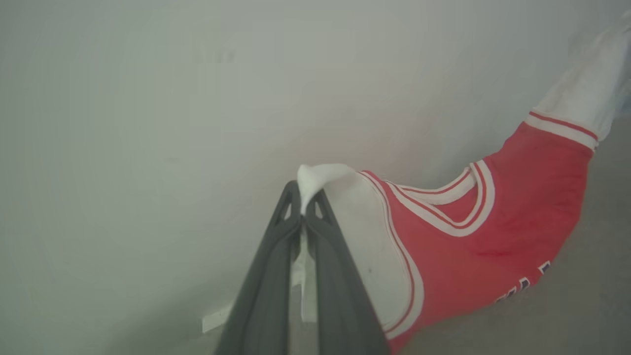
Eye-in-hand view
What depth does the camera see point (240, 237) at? 41.3 centimetres
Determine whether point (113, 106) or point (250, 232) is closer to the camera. Point (113, 106)
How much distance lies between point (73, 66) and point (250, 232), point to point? 31.1 centimetres
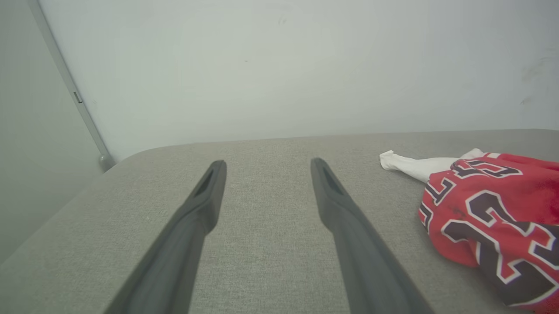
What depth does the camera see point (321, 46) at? 57.3 centimetres
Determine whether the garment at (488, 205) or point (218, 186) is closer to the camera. Point (218, 186)
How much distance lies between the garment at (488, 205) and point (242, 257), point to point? 24.3 centimetres
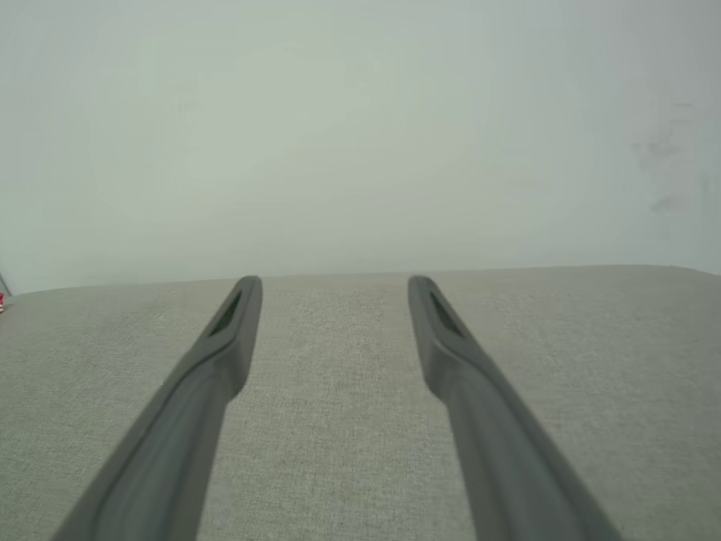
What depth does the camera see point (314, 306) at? 41.9 centimetres
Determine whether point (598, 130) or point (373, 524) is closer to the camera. Point (373, 524)
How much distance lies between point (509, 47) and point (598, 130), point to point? 18.1 centimetres
